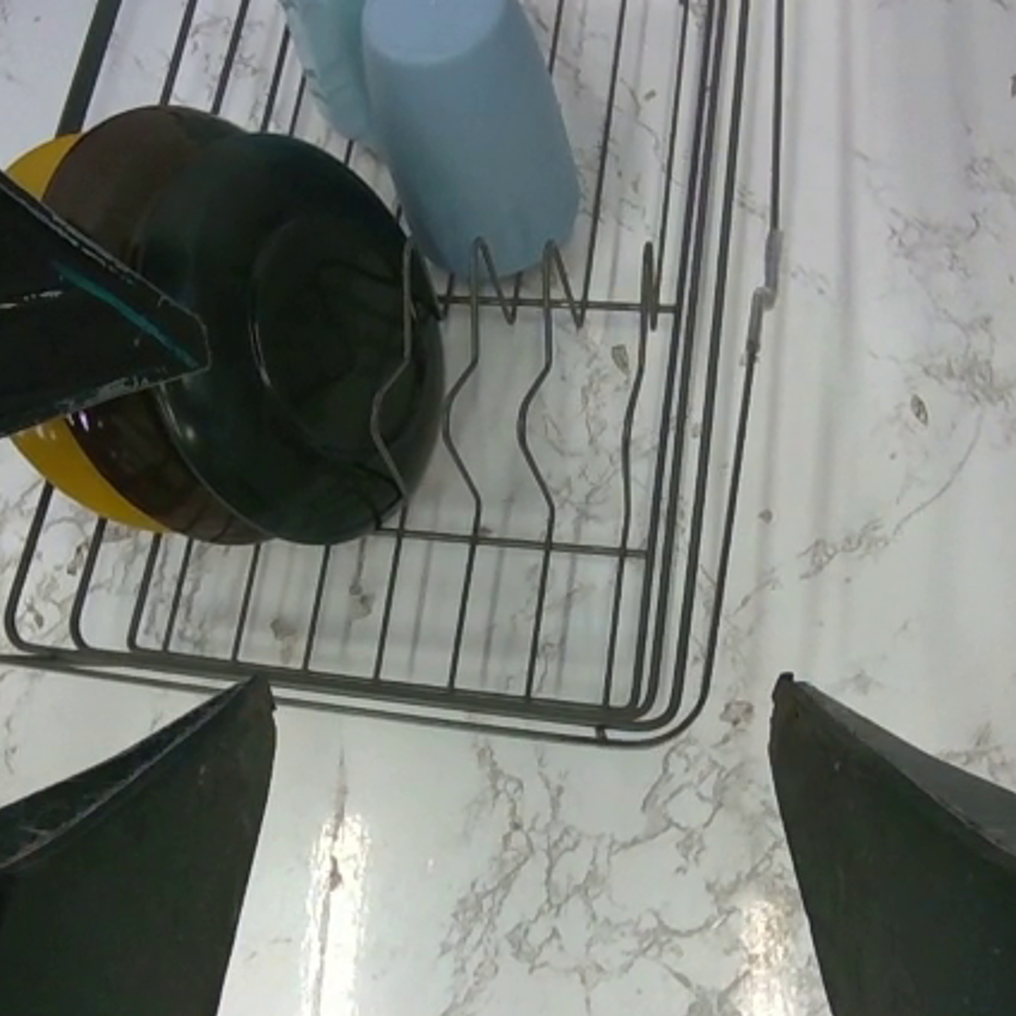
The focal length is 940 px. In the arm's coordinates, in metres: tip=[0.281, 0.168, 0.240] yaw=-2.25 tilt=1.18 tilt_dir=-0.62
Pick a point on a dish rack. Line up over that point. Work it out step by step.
Dish rack: pixel (539, 596)
Going straight down, the gripper lands at: (604, 807)
Error right in the picture ≈ -0.024 m
Error up in the picture ≈ 0.086 m
Picture right, in the arm's axes = (cos(yaw), sin(yaw)) = (cos(-2.25), sin(-2.25)) = (-0.628, -0.778)
Picture up, in the arm's axes = (-sin(yaw), cos(yaw)) = (0.778, -0.628)
Move = error right × picture right + error up × picture up = -0.024 × (-0.628, -0.778) + 0.086 × (0.778, -0.628) = (0.082, -0.035) m
Goal = tip + move = (0.281, 0.168) + (0.082, -0.035) = (0.363, 0.133) m
Distance to move = √(0.082² + (-0.035)²) = 0.089 m
Lined up to begin with (within 0.02 m)? 0.089 ≥ 0.02, so no
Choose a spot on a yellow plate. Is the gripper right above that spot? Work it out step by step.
Yellow plate: pixel (87, 488)
Going straight down, the gripper lands at: (604, 807)
Error right in the picture ≈ -0.170 m
Error up in the picture ≈ 0.103 m
Picture right, in the arm's axes = (cos(yaw), sin(yaw)) = (cos(-2.25), sin(-2.25)) = (-0.628, -0.778)
Picture up, in the arm's axes = (-sin(yaw), cos(yaw)) = (0.778, -0.628)
Move = error right × picture right + error up × picture up = -0.170 × (-0.628, -0.778) + 0.103 × (0.778, -0.628) = (0.187, 0.068) m
Goal = tip + move = (0.281, 0.168) + (0.187, 0.068) = (0.468, 0.236) m
Distance to move = √(0.187² + 0.068²) = 0.199 m
Lined up (within 0.02 m)? 0.199 ≥ 0.02, so no
